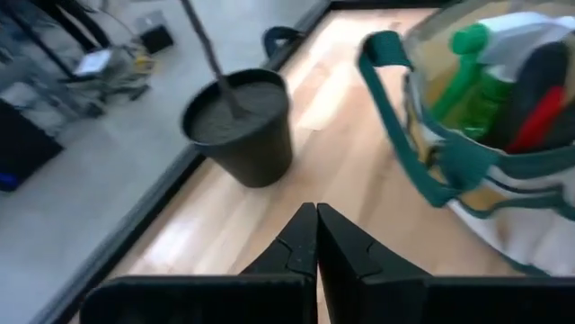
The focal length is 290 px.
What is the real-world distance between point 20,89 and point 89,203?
146.2 centimetres

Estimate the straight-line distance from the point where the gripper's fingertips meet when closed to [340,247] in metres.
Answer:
0.04

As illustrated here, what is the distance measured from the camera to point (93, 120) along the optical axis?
8.096 ft

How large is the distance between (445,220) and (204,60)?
2.69m

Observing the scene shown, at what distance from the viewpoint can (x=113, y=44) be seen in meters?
3.17

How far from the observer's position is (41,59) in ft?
9.01

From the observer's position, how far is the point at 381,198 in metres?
0.30

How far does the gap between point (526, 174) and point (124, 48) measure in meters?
3.75

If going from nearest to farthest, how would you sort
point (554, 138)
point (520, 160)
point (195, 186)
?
point (520, 160) < point (554, 138) < point (195, 186)

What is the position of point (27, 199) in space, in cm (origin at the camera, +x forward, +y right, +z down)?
(201.1, -183.4, 24.2)

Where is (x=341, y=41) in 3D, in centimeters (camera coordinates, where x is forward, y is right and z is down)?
(51.1, 9.1, -21.6)

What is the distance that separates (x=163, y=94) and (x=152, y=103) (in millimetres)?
117

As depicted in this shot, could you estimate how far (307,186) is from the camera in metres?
0.33

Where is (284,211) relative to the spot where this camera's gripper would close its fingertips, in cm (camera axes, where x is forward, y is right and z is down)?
(21.2, -1.6, 3.2)

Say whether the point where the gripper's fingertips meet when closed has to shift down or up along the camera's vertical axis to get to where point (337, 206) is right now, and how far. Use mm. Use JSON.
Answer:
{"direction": "down", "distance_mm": 25}

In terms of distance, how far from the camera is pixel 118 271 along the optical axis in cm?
33.0

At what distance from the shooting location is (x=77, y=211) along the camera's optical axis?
1787 millimetres

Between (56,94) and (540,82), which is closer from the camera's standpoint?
(540,82)

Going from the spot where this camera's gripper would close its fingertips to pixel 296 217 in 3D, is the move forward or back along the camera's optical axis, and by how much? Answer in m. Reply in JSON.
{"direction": "back", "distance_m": 0.018}

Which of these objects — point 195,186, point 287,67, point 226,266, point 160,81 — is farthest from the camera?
point 160,81

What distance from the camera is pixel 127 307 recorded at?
1.42 inches

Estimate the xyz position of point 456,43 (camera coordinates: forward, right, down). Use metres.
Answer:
(0.162, 0.094, -0.068)

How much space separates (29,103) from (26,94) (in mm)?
70

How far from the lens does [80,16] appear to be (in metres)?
2.91

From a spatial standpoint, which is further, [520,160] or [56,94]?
[56,94]

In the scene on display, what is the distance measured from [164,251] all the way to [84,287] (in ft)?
0.30

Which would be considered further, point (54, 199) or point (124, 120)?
point (124, 120)
